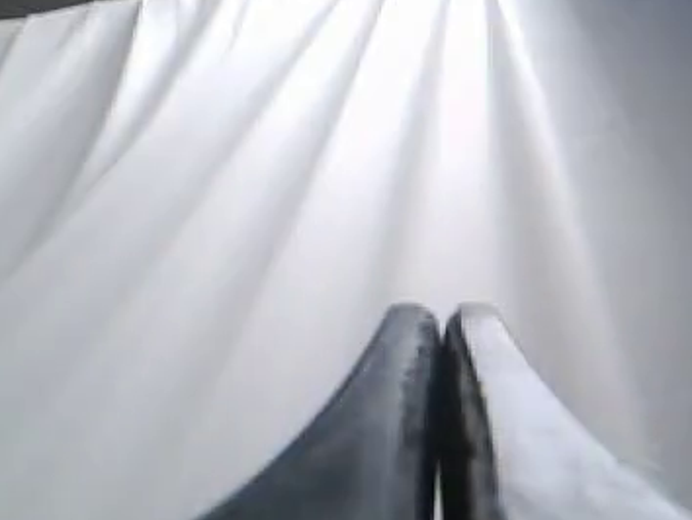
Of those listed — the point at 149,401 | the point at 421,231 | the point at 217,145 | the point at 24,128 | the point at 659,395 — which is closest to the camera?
the point at 659,395

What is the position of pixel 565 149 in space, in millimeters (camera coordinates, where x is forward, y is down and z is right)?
(920, -107, 214)

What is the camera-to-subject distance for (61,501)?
101.2 cm

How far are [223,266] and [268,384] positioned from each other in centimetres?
14.1

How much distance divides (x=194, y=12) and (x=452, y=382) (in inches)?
44.55

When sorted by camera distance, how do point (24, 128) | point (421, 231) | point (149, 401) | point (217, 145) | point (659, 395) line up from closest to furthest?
point (659, 395) → point (421, 231) → point (149, 401) → point (217, 145) → point (24, 128)

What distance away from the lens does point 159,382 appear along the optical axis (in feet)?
3.252

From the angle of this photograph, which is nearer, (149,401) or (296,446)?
(296,446)

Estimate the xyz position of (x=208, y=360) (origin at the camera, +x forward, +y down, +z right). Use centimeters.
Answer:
(97.0, 9.6, -13.3)

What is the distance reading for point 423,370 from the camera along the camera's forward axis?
9.9cm

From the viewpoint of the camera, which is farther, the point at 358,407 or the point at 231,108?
the point at 231,108

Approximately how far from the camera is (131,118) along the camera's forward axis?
1.170 m

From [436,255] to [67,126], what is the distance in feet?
1.847

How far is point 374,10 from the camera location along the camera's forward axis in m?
1.030

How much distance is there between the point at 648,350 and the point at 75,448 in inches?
22.54

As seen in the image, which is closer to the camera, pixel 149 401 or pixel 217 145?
pixel 149 401

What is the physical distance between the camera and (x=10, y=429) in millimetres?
1075

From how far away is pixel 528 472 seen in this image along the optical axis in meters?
0.078

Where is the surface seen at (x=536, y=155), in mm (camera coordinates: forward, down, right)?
(905, -99, 182)

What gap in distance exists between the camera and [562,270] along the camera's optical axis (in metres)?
0.871

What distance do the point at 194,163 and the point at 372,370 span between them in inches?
40.23

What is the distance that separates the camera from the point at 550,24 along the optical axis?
0.970 meters

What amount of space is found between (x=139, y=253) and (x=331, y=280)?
0.817 feet
